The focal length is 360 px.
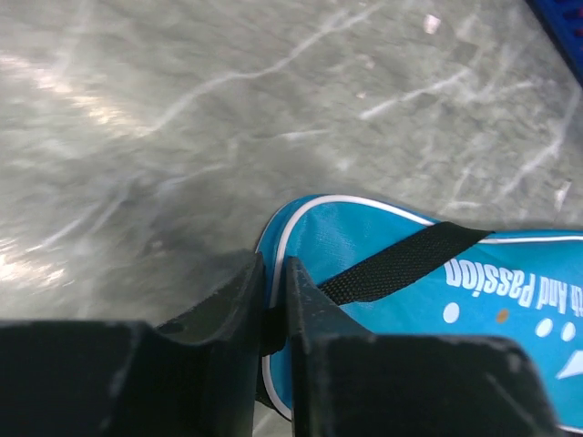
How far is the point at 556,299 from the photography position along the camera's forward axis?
0.241m

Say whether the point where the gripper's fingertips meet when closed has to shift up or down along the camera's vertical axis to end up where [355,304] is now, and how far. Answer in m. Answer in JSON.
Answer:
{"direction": "down", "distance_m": 0.023}

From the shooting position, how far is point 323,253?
0.170 meters

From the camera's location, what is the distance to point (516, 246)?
0.228m

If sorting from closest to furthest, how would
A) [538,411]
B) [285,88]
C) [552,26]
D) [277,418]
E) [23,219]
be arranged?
[538,411], [23,219], [285,88], [277,418], [552,26]

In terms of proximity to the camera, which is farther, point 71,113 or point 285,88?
point 285,88

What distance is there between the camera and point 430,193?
209 mm

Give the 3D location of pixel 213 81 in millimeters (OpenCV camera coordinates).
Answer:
(-31, -57, 145)

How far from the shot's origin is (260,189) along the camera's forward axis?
0.162 m

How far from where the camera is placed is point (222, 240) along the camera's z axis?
0.157 meters

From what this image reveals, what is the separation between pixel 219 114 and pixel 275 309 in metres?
0.085

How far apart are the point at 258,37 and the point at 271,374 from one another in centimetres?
14.5

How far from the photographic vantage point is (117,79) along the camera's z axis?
0.130 meters

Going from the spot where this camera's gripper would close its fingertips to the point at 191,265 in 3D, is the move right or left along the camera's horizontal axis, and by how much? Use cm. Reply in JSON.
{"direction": "left", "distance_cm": 3.6}

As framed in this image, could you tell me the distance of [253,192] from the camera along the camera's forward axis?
161 millimetres

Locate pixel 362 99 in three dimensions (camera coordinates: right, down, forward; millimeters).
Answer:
(36, -61, 179)

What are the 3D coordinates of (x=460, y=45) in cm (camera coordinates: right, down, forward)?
(9.8, -10.1, 20.3)

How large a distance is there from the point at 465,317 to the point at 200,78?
0.191 m

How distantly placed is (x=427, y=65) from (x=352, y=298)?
13.3 cm

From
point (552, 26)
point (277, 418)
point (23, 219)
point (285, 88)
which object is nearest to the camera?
point (23, 219)

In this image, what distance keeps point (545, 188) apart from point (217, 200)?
0.802ft

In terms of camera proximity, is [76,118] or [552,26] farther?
[552,26]

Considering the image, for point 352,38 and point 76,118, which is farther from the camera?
point 352,38

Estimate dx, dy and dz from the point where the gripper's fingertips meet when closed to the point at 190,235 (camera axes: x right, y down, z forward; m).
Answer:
(-0.036, -0.012, 0.001)

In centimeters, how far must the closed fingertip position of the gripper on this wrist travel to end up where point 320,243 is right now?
2.9

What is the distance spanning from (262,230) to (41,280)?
0.088 meters

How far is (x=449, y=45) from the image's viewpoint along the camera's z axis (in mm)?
199
